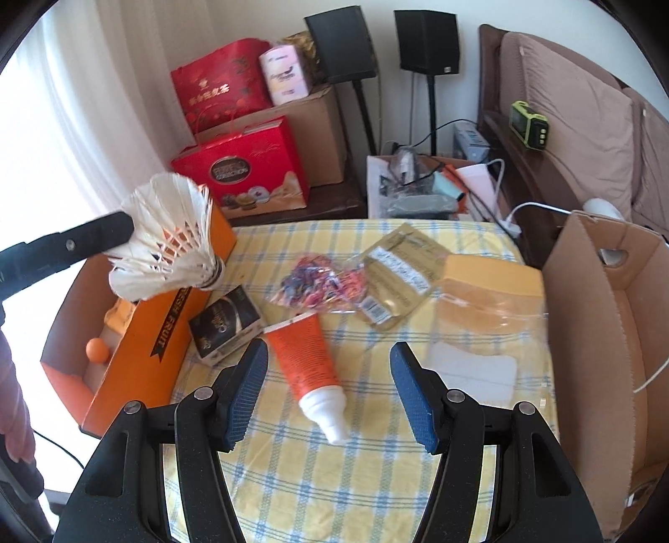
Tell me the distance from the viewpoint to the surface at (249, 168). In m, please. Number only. 0.569
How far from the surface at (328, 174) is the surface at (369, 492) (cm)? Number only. 70.8
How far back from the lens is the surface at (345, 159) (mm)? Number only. 778
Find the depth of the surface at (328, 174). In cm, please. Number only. 68.6
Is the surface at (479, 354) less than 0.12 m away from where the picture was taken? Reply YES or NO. NO
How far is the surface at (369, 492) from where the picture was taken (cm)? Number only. 13.9
